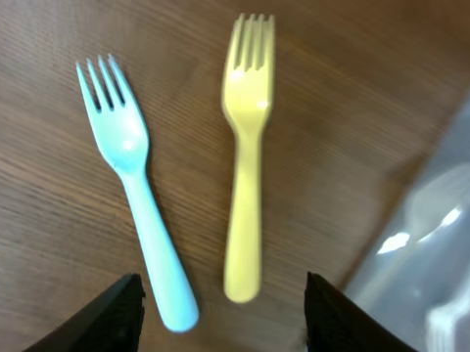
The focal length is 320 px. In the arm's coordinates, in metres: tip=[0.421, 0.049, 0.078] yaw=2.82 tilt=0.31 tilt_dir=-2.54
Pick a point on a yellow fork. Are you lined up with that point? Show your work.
Yellow fork: pixel (250, 65)
Where the gripper would land: (194, 203)
Offset right in the picture ~ 0.030 m
Offset up in the picture ~ 0.077 m
Picture right, in the arm's axes = (cos(yaw), sin(yaw)) = (cos(2.82), sin(2.82)) = (-0.949, 0.316)
Picture up, in the arm's axes = (-sin(yaw), cos(yaw)) = (-0.316, -0.949)
Move = offset right * picture right + offset up * picture up = 0.030 * (-0.949, 0.316) + 0.077 * (-0.316, -0.949) = (-0.053, -0.064) m
New position = tip + move = (0.421, 0.049) + (-0.053, -0.064) = (0.368, -0.015) m
Distance to move = sqrt((-0.053)**2 + (-0.064)**2) = 0.083 m
Lined up (within 0.02 m)? 0.083 >= 0.02, so no
